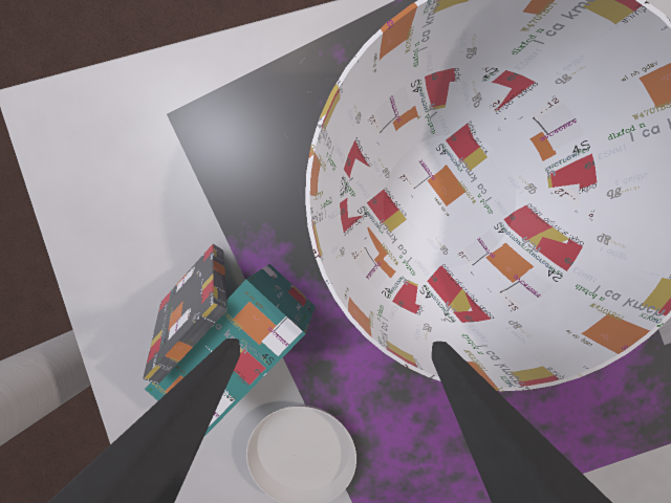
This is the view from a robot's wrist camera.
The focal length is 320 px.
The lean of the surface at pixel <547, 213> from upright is 44 deg.
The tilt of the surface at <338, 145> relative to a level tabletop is 71 deg.
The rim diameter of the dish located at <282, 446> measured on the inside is 9.7 centimeters.
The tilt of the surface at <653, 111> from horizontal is 83 deg.
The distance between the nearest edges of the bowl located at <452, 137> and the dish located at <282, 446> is 11.7 centimeters.
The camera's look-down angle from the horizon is 82 deg.
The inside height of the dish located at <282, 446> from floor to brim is 1.1 centimeters.
